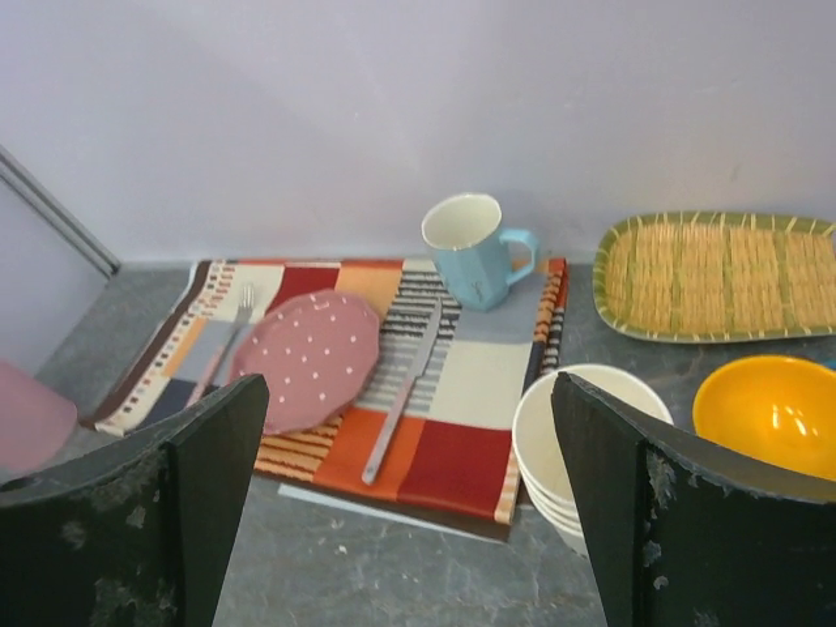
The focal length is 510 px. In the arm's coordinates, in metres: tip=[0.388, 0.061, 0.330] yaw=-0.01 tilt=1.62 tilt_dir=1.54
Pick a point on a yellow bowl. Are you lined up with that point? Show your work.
Yellow bowl: pixel (767, 408)
Where the gripper would land if lowered straight down: below the image
Offset right in the image ≈ 0.198 m
Offset up in the image ≈ 0.121 m
Image right, in the arm's axes = (cos(yaw), sin(yaw)) = (cos(-0.01), sin(-0.01)) = (1.000, -0.010)
Image up, in the arm's axes = (-sin(yaw), cos(yaw)) = (0.010, 1.000)
Move = offset right × image right + offset up × image up = 0.198 × (1.000, -0.010) + 0.121 × (0.010, 1.000) = (0.199, 0.119) m
Goal = tip + move = (0.388, 0.061) + (0.199, 0.119) = (0.587, 0.180) m
Length of the move = √(0.199² + 0.119²) = 0.232 m
Lined up (within 0.02 m)? 0.232 ≥ 0.02, so no
